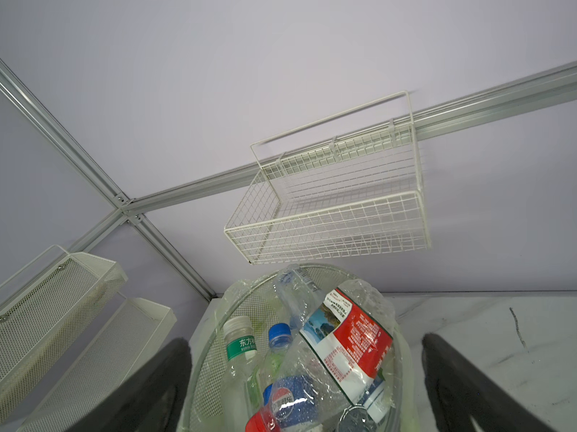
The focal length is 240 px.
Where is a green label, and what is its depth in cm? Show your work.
Pixel: (240, 345)
Endpoints: (226, 352), (254, 341)
Span in the image = √((254 - 226)² + (352 - 341)²) = 30 px
Actual span ≈ 3.9 cm
Distance from the camera = focal length × actual span / span in the image = 240 × 3.9 / 30 = 31.2 cm
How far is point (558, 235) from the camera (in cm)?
40.9
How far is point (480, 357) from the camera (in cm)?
43.9
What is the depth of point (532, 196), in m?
0.381
